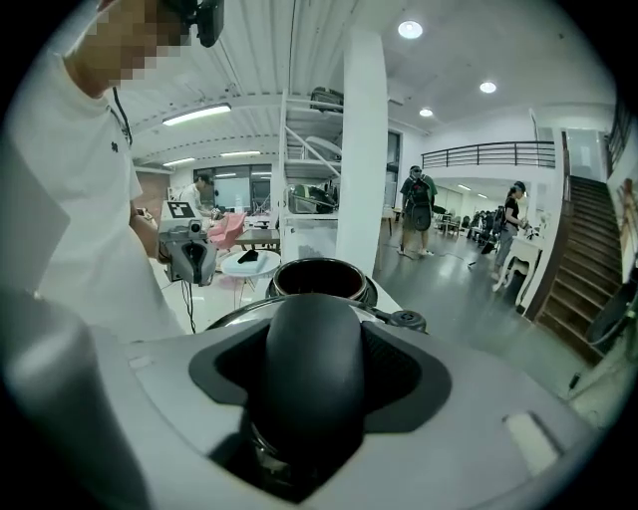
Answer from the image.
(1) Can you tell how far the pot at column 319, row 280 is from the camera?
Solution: 45.8 centimeters
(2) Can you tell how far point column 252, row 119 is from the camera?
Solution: 246.8 centimeters
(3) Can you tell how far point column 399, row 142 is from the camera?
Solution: 585.2 centimeters
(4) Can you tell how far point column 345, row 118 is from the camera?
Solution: 88.3 centimeters
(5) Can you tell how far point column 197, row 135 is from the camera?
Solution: 269.4 centimeters
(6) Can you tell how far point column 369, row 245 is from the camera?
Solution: 106.6 centimeters
